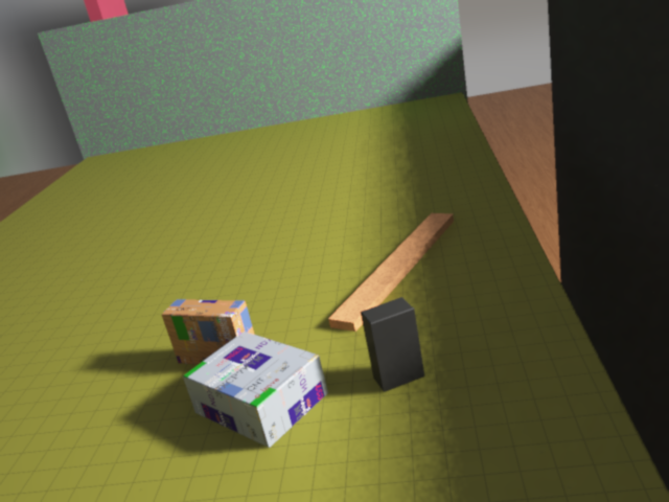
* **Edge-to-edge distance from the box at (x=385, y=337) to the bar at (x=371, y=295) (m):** 0.08 m
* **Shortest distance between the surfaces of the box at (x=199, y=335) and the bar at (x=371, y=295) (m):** 0.08 m
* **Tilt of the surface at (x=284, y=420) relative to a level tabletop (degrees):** 90 degrees
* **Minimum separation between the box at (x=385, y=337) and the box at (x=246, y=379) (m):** 0.04 m
